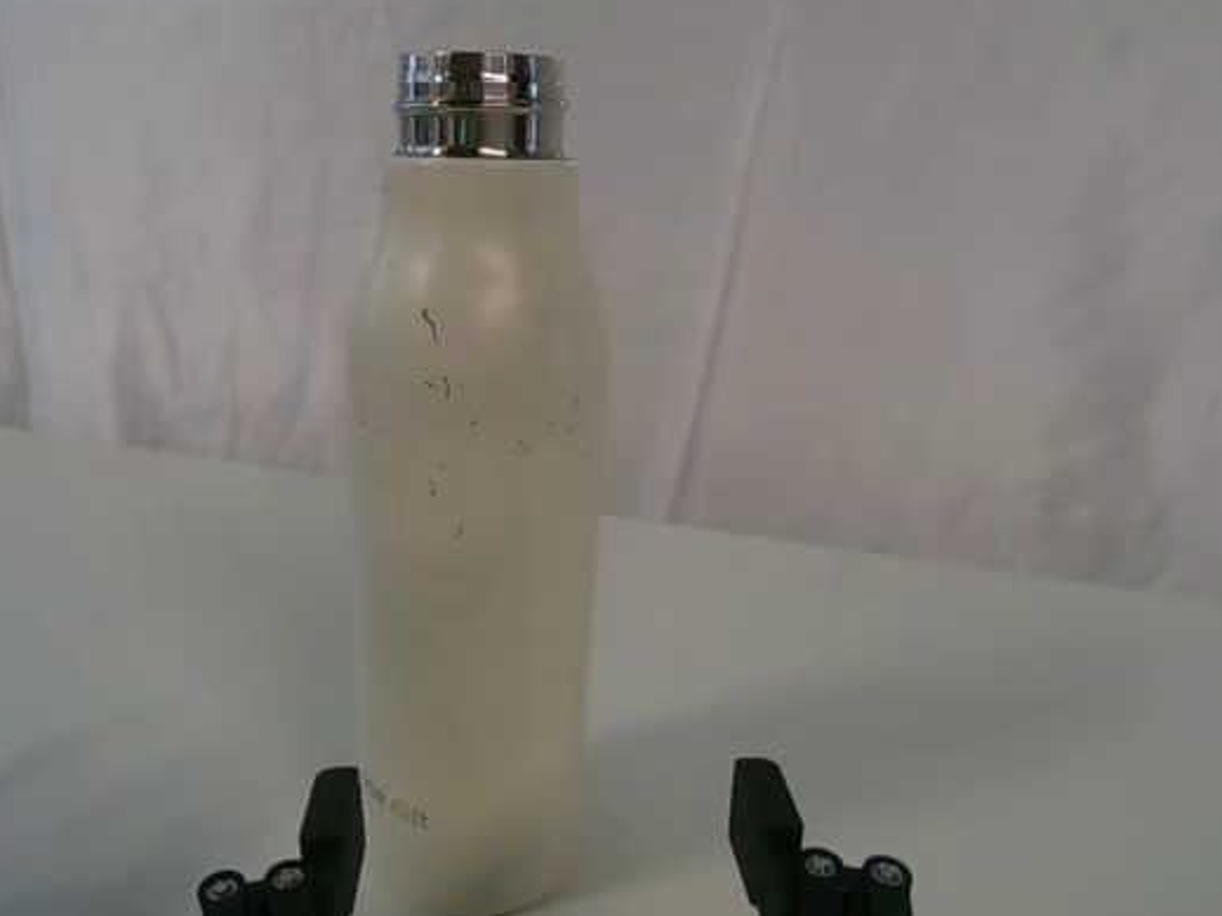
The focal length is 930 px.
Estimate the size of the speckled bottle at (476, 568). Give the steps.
Actual size ≈ 22.0 cm
Opposite edges: (476, 55), (476, 914)
Apparent size = 914 - 55 = 859 px
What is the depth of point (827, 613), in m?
0.44
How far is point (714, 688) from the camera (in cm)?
37.8
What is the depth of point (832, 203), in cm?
50.7
